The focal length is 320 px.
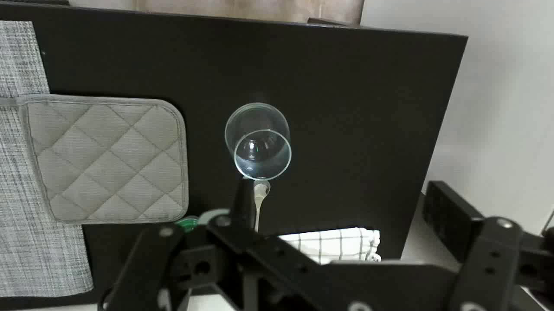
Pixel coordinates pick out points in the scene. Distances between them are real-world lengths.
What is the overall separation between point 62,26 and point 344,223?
0.515 m

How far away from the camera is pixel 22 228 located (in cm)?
49.0

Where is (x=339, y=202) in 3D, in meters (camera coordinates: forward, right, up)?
(0.562, 0.107, -0.081)

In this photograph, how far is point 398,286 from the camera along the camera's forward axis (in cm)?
8.6

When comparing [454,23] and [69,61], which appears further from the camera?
[454,23]

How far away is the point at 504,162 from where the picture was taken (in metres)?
0.531

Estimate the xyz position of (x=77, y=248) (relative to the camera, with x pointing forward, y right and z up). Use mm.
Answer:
(516, -328, -150)

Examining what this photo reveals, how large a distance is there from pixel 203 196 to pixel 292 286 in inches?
17.98

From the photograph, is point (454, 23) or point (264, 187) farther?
point (454, 23)

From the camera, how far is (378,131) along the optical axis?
0.509 meters

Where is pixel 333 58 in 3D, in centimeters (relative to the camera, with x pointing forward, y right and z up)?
(44.6, 7.6, 13.8)

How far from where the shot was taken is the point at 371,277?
0.292ft

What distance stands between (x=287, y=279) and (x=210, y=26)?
15.31 inches

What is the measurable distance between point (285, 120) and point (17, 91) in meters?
0.344

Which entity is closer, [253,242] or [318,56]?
[253,242]

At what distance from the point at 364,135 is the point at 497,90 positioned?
0.245 meters

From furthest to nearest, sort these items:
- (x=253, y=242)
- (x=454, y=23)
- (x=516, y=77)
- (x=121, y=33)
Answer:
1. (x=454, y=23)
2. (x=516, y=77)
3. (x=121, y=33)
4. (x=253, y=242)

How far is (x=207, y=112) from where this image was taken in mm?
453

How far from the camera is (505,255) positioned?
90 millimetres

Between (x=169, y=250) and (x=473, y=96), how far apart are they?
63.1 centimetres

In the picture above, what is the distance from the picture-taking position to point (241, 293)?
10.1 centimetres

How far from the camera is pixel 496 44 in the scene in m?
0.529

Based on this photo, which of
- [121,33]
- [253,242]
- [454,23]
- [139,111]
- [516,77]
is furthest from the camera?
[454,23]
